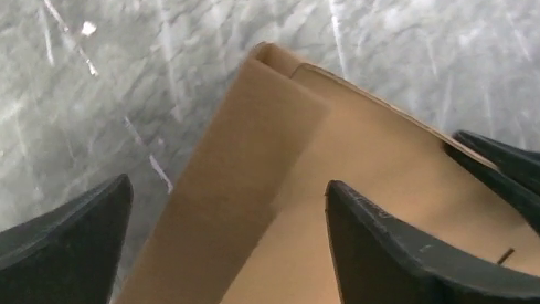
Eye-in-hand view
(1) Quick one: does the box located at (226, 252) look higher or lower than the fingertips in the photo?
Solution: lower
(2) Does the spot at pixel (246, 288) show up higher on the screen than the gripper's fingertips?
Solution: no
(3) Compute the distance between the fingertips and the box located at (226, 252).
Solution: 24 mm
